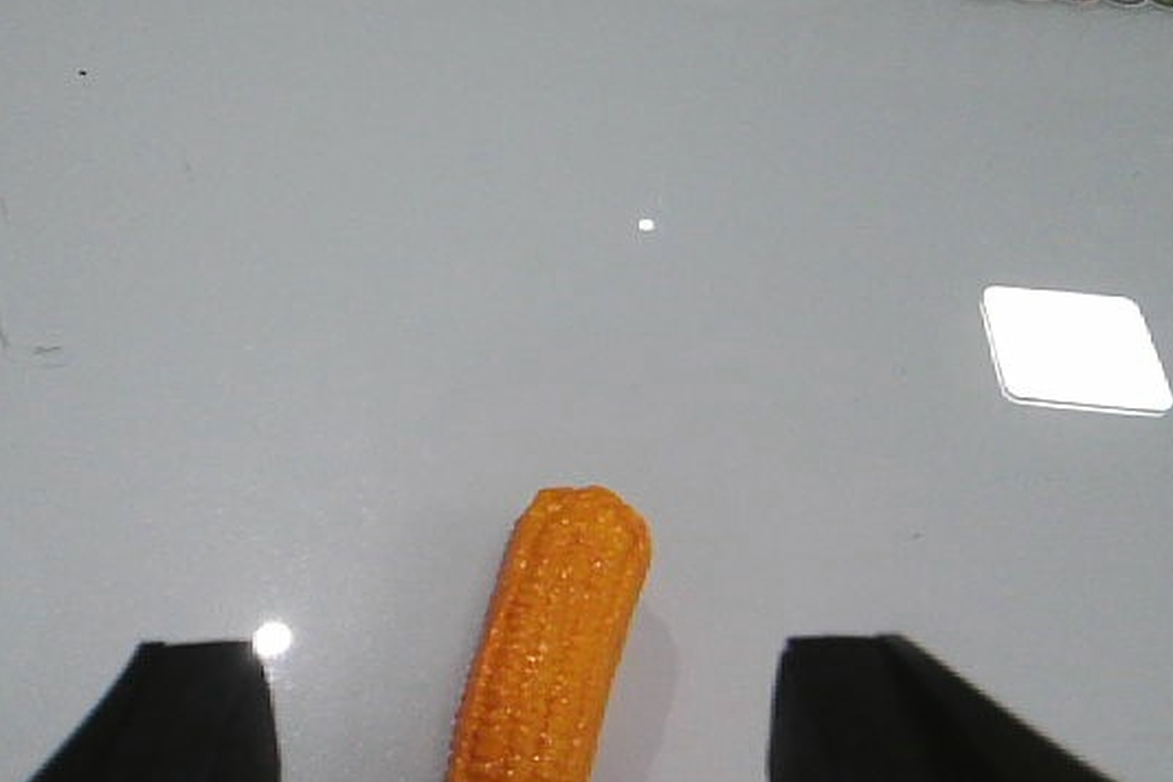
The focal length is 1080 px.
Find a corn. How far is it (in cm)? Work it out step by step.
Location: (578, 552)
Edges: (468, 685), (599, 722)
Size in the image = sqrt((599 - 468)**2 + (722 - 685)**2) = 136 px
True size ~ 3.9 cm
Depth = focal length * true size / size in the image = 1080 * 3.9 / 136 = 31.0 cm
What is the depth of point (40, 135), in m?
0.551
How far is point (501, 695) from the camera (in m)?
0.306
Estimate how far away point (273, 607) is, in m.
0.369
